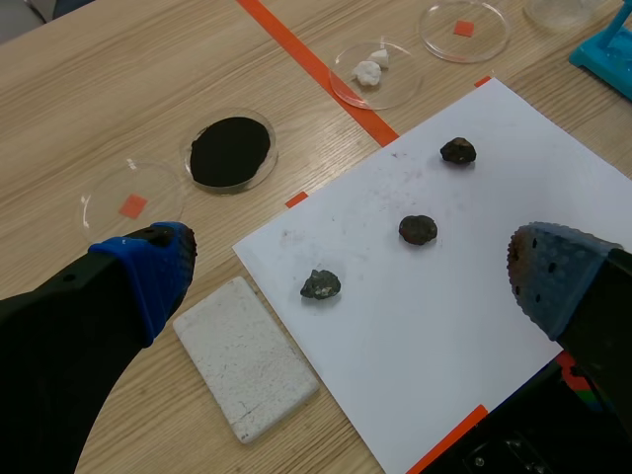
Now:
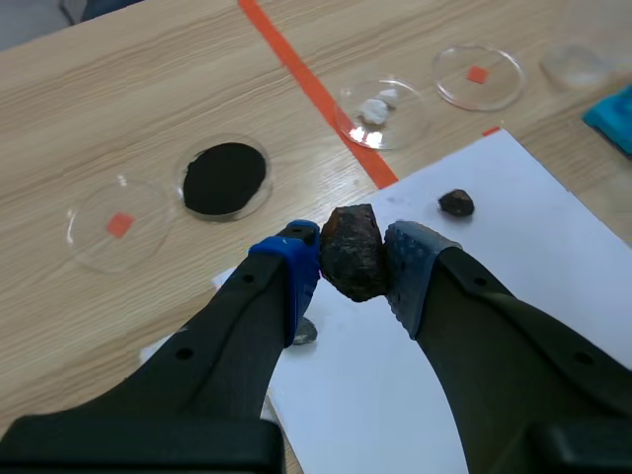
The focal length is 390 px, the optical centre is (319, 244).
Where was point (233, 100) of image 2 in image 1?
[228, 76]
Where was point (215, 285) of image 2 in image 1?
[236, 253]
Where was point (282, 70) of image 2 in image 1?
[273, 42]
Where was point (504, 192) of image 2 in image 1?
[501, 137]
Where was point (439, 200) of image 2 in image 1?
[441, 150]
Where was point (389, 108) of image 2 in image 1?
[382, 68]
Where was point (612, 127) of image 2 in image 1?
[599, 65]
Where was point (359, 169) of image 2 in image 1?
[360, 130]
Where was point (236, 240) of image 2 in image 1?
[250, 209]
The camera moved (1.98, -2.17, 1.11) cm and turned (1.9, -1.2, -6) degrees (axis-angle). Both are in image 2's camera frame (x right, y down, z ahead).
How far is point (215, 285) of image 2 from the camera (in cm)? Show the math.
In image 1: (236, 253)
Lens distortion: small
With the camera's turn undone = (236, 253) rotated by (-1.9, 1.2, 6) degrees = (243, 258)
Parallax in x = 243 − 215 = 28 px
Pixels from centre = 243 − 319 = -76 px
Depth = (focal length × move right − pixels from centre × move ahead) / parallax = (390 × 1.98 − (-76) × 1.11) / 28 = (772.2 − (-84.36)) / 28 = 856.56 / 28 = 30.6 cm
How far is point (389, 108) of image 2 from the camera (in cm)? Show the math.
In image 1: (382, 68)
Lens distortion: small
With the camera's turn undone = (382, 68) rotated by (-1.9, 1.2, 6) degrees = (407, 90)
Parallax in x = 407 − 389 = 18 px
Pixels from centre = 407 − 319 = 88 px
Depth = (focal length × move right − pixels from centre × move ahead) / parallax = (390 × 1.98 − 88 × 1.11) / 18 = (772.2 − 97.68) / 18 = 674.52 / 18 = 37.5 cm
